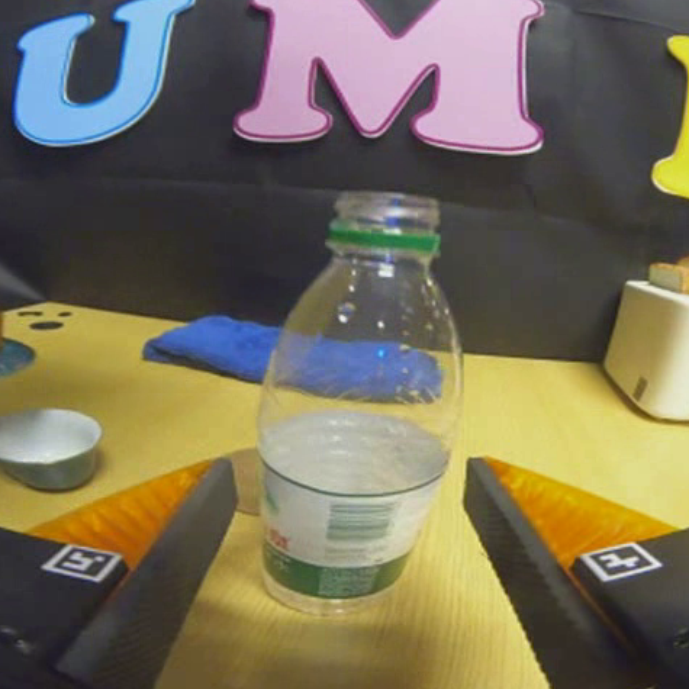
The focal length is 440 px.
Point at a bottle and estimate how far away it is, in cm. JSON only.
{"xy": [364, 377], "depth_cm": 13.0}
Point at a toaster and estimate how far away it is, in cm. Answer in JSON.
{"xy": [686, 344], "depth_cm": 37.5}
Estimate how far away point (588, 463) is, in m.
0.333
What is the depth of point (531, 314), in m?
0.581
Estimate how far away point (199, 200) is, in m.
0.562
